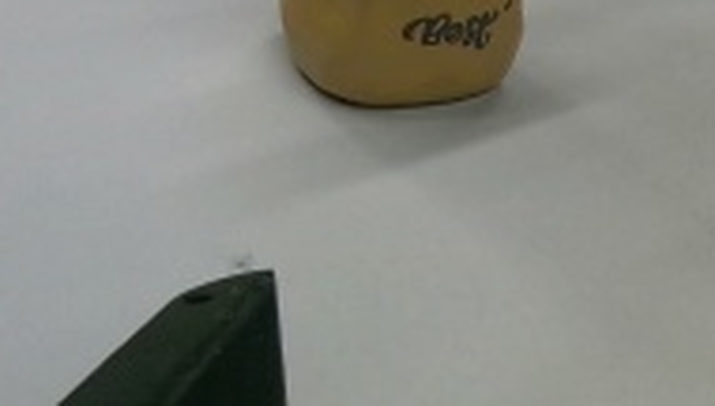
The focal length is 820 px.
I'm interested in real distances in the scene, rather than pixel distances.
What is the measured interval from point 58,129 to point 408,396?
132mm

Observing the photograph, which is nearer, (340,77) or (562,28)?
(340,77)

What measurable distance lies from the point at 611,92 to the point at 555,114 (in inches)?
1.39

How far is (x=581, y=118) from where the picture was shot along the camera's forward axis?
0.30 m

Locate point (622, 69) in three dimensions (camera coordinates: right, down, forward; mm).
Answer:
(111, -56, 332)

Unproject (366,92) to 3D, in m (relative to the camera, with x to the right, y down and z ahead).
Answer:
(0.004, -0.036, 0.276)

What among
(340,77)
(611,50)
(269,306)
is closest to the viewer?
(269,306)

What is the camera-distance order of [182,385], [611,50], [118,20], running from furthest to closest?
[611,50] → [118,20] → [182,385]

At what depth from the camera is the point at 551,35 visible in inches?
13.61

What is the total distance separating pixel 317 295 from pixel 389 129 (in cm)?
8.0

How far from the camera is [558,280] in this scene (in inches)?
9.11

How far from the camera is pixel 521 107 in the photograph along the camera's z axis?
299 mm

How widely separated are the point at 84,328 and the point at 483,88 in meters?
0.16

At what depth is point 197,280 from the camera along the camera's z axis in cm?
21.7

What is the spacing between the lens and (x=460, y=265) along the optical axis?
232 millimetres

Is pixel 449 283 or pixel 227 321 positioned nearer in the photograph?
pixel 227 321

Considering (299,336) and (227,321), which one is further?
(299,336)

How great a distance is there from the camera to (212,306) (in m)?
0.09

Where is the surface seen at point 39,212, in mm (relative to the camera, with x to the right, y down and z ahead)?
(-80, 3, 229)

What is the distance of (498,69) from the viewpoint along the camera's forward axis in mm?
291

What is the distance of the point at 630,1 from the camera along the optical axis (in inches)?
15.15

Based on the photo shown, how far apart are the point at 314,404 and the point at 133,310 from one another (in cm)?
5.0

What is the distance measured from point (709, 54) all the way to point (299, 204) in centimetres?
22.0
